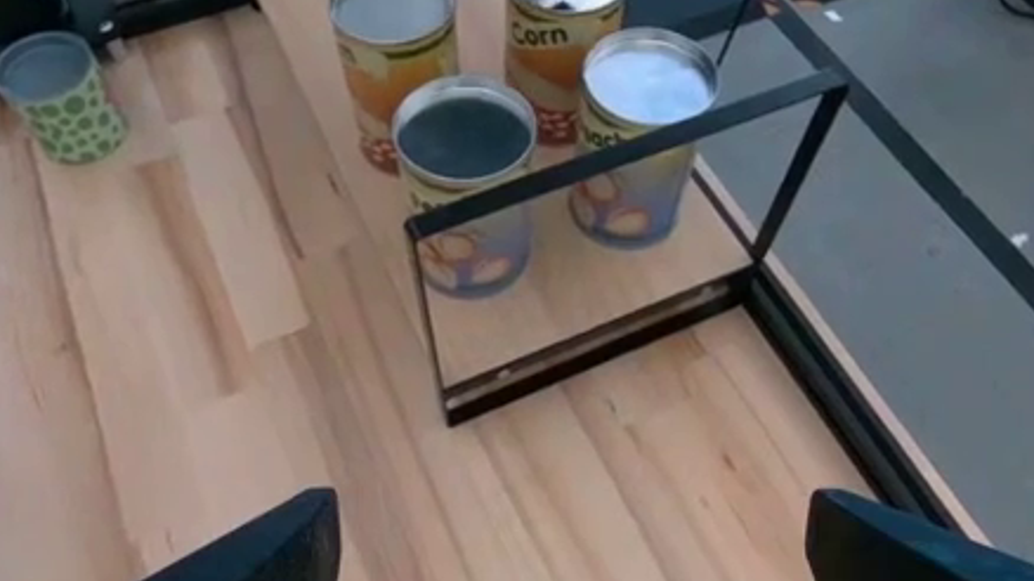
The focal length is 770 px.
Suppose a robot labels objects in order along a horizontal pass, and the green-dotted can @ (x=43, y=76) gets a later label than the carried can @ (x=648, y=74). Did it start at the left or right?
[1] right [2] left
=> [1]
From the camera's view, would pushing the green-dotted can @ (x=43, y=76) on its left side make it slide toward the carried can @ (x=648, y=74)?
[1] yes [2] no
=> [1]
